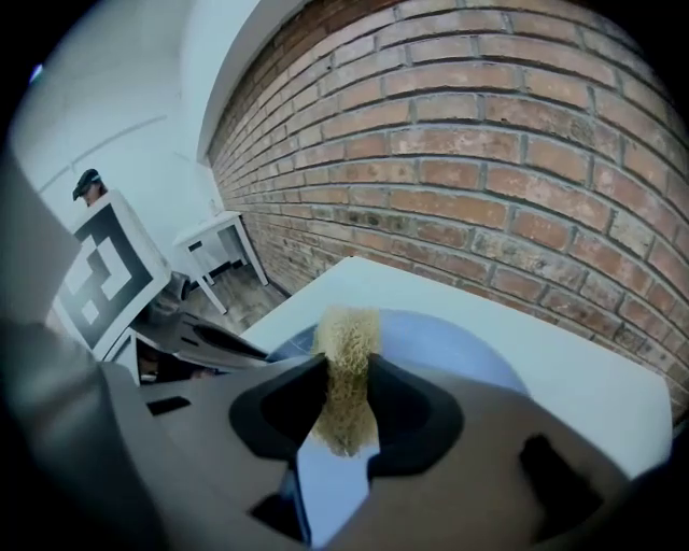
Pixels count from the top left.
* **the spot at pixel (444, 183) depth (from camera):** 25 cm.
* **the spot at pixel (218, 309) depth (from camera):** 149 cm.
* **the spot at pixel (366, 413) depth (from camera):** 10 cm.
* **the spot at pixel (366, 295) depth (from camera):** 25 cm.
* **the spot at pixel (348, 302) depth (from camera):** 24 cm.
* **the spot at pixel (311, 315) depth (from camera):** 23 cm.
